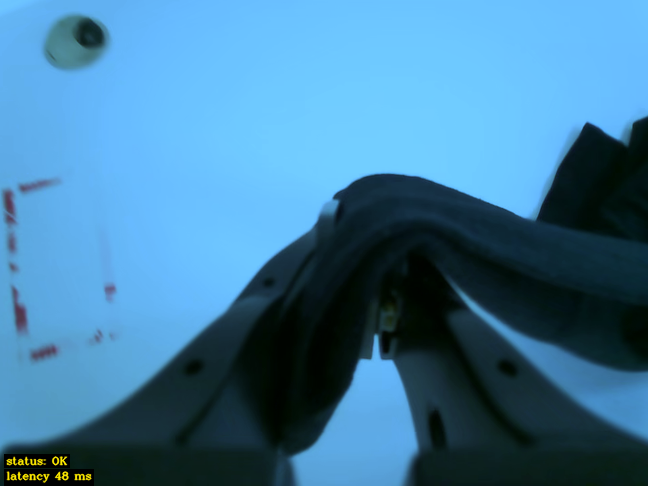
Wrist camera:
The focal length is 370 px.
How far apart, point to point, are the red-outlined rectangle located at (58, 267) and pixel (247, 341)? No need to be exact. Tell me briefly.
Around 354 millimeters, point to point.
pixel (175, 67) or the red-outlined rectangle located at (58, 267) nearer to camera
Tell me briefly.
The closer one is the red-outlined rectangle located at (58, 267).
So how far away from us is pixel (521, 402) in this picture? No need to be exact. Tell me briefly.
Around 54 millimeters.
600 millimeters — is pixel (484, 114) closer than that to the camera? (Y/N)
Y.
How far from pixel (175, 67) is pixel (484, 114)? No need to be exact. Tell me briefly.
That's roughly 325 millimeters.
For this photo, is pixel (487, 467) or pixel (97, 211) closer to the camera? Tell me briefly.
Closer: pixel (487, 467)
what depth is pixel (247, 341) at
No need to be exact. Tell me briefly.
I'd estimate 71 millimeters.
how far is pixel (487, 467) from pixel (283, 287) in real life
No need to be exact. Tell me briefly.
Estimated: 61 millimeters.
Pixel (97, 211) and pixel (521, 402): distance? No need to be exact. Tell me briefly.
Looks like 394 millimeters.
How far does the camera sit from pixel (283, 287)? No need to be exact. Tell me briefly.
Close to 91 millimeters.
